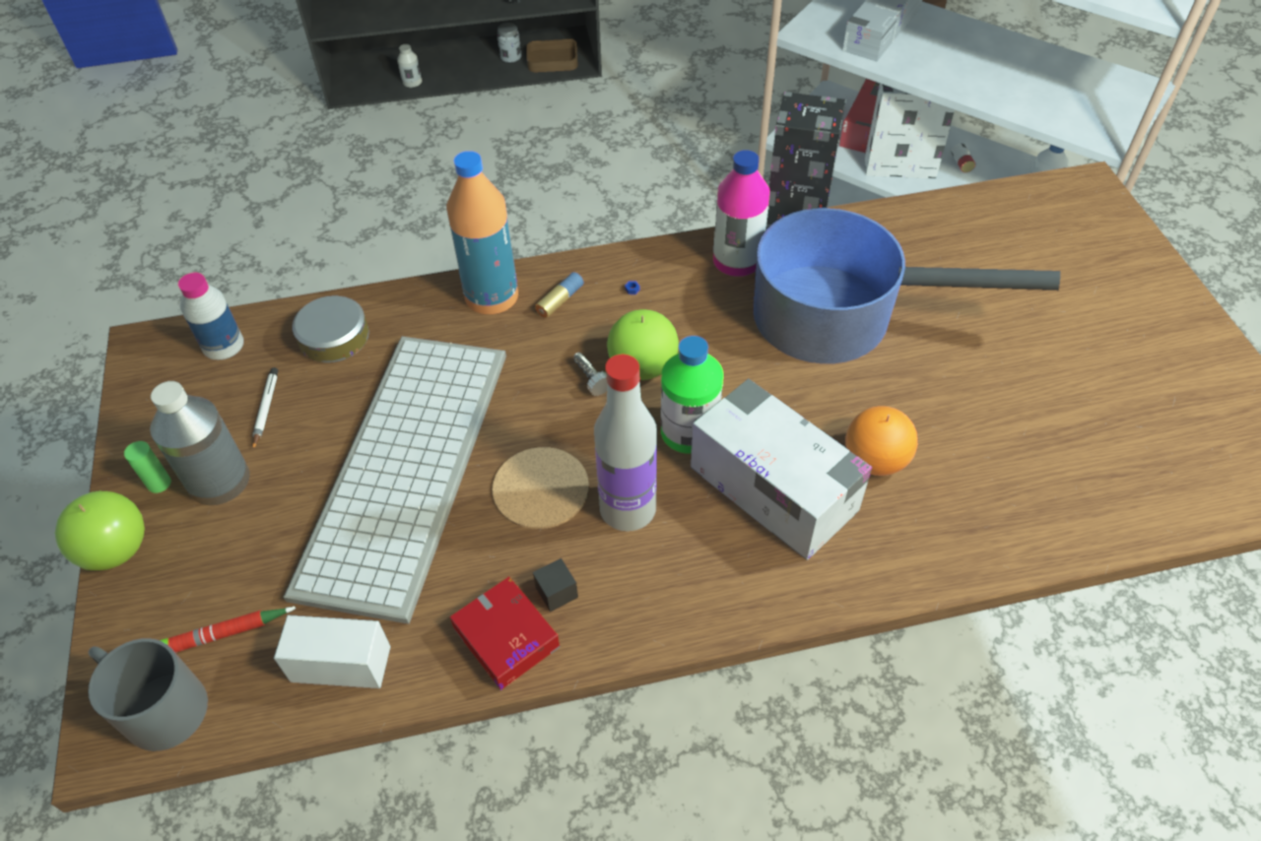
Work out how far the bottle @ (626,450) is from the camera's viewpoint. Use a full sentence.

The camera sees the bottle @ (626,450) at a depth of 96 cm.

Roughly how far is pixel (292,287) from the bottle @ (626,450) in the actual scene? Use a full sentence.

Taking depth into account, pixel (292,287) and the bottle @ (626,450) are 171 cm apart.

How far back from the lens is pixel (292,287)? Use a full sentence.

Measured from the camera, pixel (292,287) is 244 cm away.

